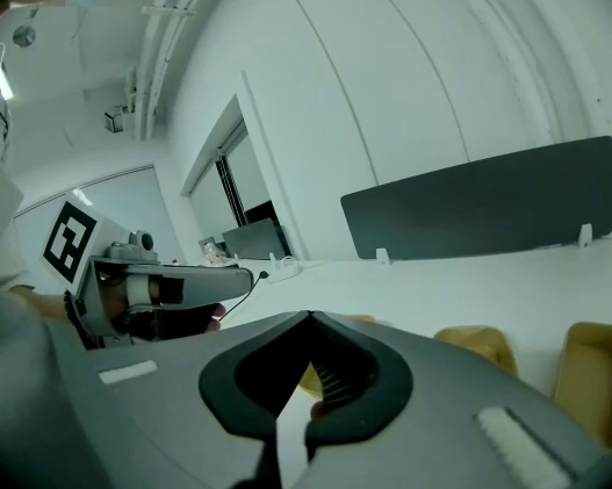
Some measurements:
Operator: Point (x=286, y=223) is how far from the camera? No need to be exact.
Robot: 92 centimetres.
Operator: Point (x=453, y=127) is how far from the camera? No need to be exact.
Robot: 34 centimetres.
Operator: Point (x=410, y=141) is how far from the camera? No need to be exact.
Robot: 44 centimetres.
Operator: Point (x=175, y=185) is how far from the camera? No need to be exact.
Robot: 215 centimetres.
